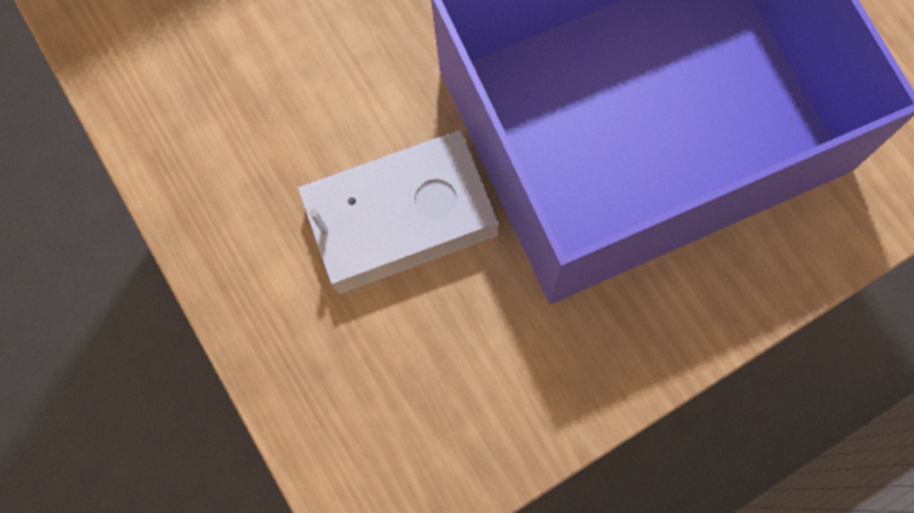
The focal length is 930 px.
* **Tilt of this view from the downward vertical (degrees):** 15
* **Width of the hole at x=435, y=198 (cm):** 3.9
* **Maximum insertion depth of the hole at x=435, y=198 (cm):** 0.4
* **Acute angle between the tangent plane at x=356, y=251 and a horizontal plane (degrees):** 0
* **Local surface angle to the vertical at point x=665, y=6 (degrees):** 90
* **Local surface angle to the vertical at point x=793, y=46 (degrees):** 0
